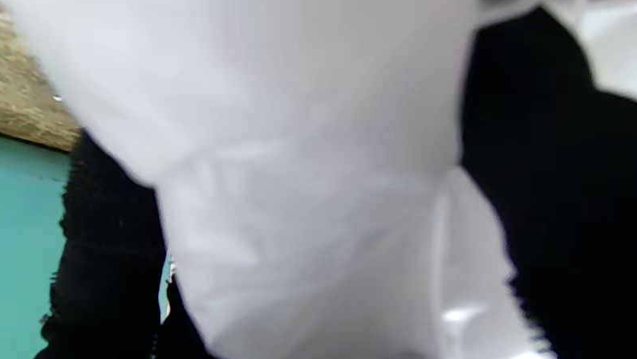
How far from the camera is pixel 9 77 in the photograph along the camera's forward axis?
13.6cm

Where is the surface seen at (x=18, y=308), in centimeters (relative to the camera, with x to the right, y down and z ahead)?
(-14.7, 6.3, 20.1)

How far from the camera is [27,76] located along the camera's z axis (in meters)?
0.136

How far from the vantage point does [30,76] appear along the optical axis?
13.6 centimetres

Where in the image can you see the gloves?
(300,179)

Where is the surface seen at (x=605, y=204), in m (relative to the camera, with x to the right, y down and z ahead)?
(0.039, 0.003, 0.062)

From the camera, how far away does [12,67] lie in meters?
0.128

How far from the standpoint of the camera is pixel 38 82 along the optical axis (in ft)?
0.461

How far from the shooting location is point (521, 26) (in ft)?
0.275

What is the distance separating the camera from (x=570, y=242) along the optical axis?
0.063 meters

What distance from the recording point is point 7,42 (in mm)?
115
